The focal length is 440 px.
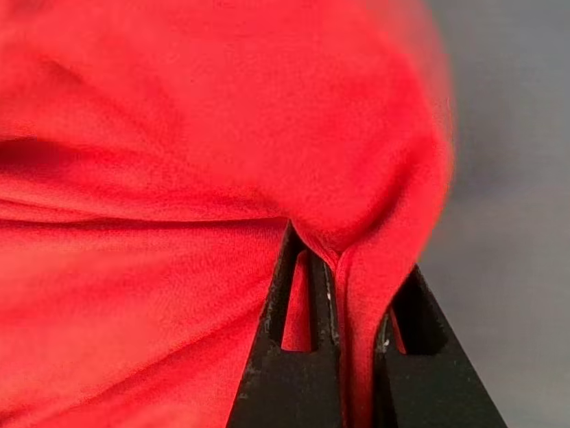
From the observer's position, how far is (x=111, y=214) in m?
0.148

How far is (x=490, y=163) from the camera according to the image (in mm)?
141

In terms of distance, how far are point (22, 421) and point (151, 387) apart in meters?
0.059

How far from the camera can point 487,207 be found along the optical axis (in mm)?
142

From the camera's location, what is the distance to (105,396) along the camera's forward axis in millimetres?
165

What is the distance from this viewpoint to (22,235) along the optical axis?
16.1 centimetres

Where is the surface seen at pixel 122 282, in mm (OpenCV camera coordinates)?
(-56, 24, 156)

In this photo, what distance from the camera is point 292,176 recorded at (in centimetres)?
12.3

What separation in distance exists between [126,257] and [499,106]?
13.3 cm

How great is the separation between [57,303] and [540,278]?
16.9 centimetres

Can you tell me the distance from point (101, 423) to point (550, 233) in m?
0.173

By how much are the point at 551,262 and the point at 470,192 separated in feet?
0.115

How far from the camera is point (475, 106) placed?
13.9 cm

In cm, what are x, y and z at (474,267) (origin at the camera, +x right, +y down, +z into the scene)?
(6.4, 1.8, 14.6)

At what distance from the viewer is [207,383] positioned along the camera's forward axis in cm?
15.2

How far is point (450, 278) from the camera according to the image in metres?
0.148

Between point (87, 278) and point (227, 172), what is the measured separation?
68 millimetres

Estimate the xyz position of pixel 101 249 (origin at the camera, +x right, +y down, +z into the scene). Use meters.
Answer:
(-0.063, 0.012, 0.154)
